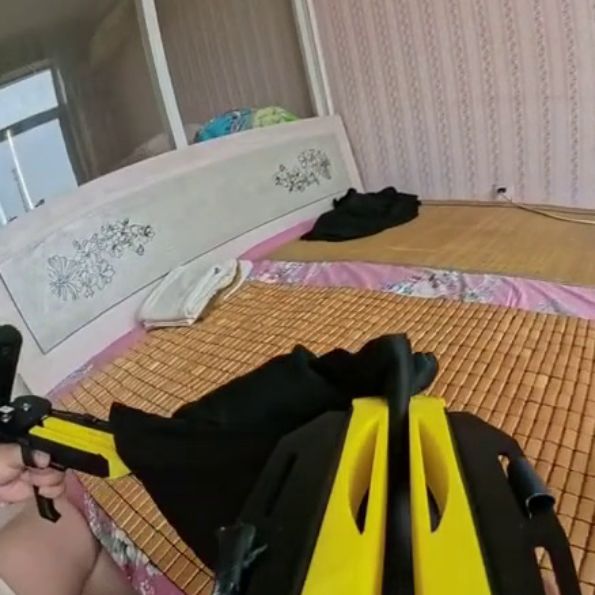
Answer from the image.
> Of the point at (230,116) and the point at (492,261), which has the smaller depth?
the point at (492,261)
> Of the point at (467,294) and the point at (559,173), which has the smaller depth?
the point at (467,294)
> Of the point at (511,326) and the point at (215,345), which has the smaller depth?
the point at (511,326)
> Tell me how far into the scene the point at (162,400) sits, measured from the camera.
around 882 mm
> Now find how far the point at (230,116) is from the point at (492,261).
around 1581 mm
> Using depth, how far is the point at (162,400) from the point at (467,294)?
around 809 mm
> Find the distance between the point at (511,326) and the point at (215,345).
around 760 mm
